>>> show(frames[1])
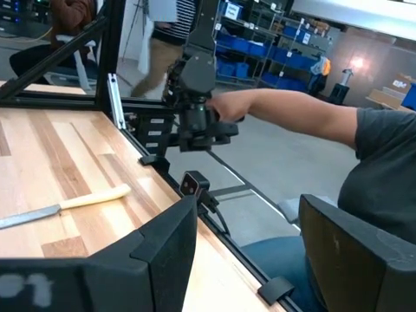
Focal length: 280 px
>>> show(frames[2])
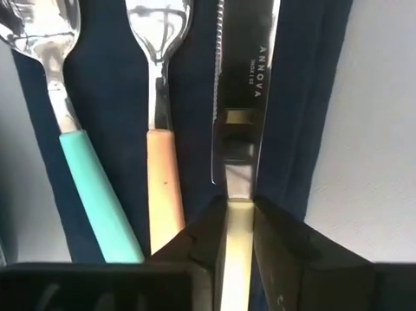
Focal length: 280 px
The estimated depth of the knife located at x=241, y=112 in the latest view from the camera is 0.1 meters.
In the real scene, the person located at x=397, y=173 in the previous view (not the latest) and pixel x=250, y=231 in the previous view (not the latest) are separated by 1.4 meters, point to point.
